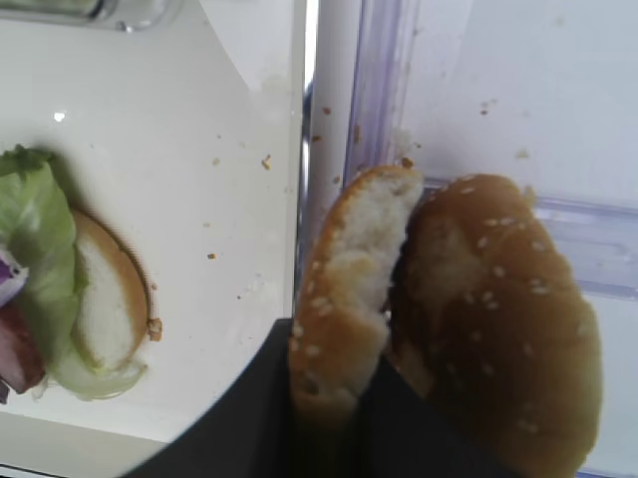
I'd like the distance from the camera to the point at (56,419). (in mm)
267 millimetres
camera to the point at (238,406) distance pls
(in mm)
79 millimetres
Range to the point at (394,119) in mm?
164 millimetres
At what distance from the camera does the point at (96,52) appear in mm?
166 millimetres
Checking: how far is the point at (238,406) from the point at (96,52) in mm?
139 millimetres
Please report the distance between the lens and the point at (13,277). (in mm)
157 millimetres
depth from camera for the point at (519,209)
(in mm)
111 millimetres
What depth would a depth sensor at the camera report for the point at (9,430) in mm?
264 millimetres
